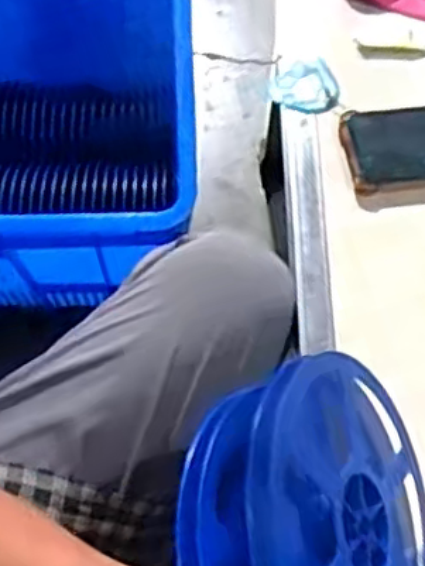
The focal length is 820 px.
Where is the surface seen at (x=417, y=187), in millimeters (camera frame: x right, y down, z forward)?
(164, -77, 659)

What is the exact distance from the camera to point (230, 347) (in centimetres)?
57.1

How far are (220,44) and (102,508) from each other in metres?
1.099

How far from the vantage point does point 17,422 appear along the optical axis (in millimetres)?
569

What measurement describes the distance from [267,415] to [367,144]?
1.143ft

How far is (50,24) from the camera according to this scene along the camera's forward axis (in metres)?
1.343

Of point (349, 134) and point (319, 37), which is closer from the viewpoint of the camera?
point (349, 134)

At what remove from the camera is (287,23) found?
78.9cm

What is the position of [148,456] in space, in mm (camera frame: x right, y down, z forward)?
(-43, 117, 572)

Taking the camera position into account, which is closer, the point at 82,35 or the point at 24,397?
the point at 24,397

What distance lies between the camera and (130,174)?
1013 mm

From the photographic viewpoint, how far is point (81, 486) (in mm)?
554

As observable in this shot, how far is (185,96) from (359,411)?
0.429 meters

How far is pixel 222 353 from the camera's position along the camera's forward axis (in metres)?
0.570

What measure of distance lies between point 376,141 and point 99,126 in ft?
1.455

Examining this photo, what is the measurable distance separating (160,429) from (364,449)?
0.579 ft

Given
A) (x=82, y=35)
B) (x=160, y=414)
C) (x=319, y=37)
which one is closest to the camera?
(x=160, y=414)

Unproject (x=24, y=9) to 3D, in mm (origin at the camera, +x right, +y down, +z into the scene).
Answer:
(-308, -449, 1318)

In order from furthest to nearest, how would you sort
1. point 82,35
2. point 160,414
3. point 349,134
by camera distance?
point 82,35
point 349,134
point 160,414

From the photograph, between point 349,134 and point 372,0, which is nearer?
point 349,134

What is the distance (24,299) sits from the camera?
996 mm

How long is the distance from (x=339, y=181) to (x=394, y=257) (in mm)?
77

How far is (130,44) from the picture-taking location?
135.3 cm
